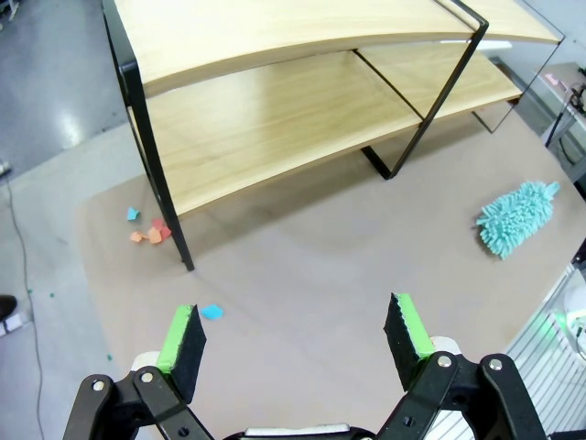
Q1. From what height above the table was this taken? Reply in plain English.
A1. It's 48.6 cm up.

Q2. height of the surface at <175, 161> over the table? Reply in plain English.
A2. It's 16.7 cm up.

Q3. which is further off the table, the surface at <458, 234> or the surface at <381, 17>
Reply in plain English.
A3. It's the surface at <381, 17>.

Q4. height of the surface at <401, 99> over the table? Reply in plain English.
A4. Its height is 16.3 cm.

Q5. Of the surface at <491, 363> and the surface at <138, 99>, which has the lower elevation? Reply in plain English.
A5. It's the surface at <138, 99>.

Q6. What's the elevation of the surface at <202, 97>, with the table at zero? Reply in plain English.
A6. It's 16.5 cm up.

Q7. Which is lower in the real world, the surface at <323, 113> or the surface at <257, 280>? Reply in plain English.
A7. It's the surface at <257, 280>.

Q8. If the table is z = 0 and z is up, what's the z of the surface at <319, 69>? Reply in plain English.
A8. Its height is 16.3 cm.

